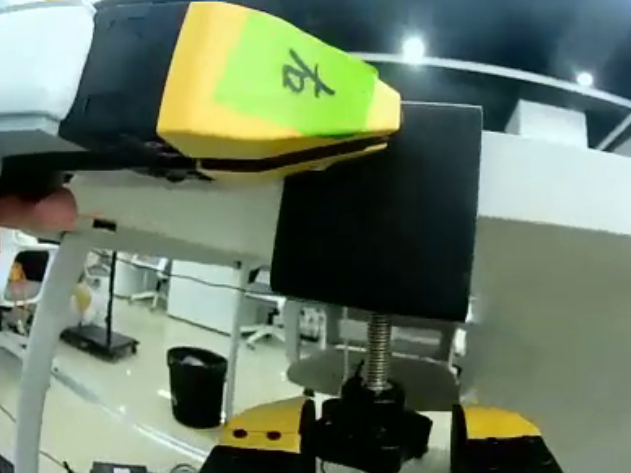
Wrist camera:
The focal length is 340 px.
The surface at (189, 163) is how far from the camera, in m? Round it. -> 0.07
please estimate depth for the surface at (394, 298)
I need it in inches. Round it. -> 3
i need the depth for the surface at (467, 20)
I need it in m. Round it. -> 2.27
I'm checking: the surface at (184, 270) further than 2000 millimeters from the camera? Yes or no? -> yes
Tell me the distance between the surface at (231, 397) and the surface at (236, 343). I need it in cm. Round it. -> 26
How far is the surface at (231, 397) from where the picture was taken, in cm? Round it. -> 126
